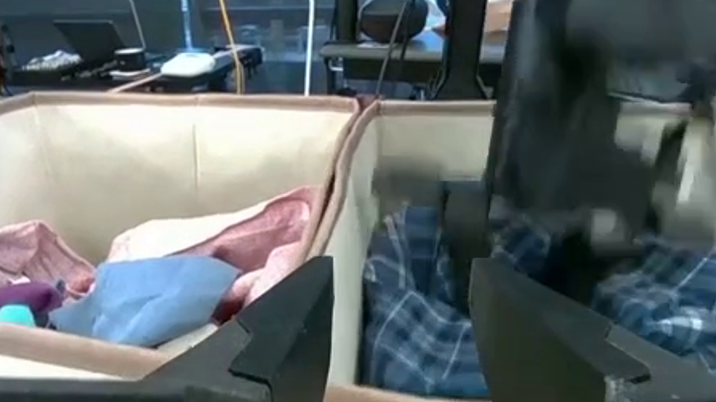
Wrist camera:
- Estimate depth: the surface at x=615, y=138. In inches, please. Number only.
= 8.3
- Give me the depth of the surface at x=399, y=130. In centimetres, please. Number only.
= 40.1
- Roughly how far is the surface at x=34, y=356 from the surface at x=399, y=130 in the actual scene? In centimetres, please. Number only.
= 29.7
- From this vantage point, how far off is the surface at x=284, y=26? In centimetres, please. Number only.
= 306.1
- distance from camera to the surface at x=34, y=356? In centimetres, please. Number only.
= 15.4
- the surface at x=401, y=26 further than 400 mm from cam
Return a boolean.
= true
